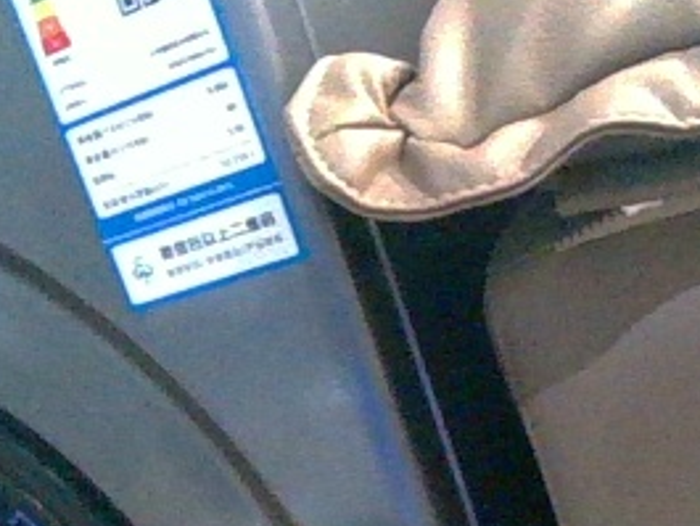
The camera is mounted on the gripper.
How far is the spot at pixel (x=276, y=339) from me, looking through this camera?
Maybe 318 mm.

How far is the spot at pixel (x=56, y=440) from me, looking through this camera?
Maybe 357 mm.

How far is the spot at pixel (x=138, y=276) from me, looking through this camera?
Maybe 329 mm.

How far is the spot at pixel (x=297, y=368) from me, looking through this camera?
Maybe 318 mm.

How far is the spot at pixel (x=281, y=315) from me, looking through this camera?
Maybe 316 mm.

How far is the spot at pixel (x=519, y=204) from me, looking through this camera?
Maybe 318 mm.

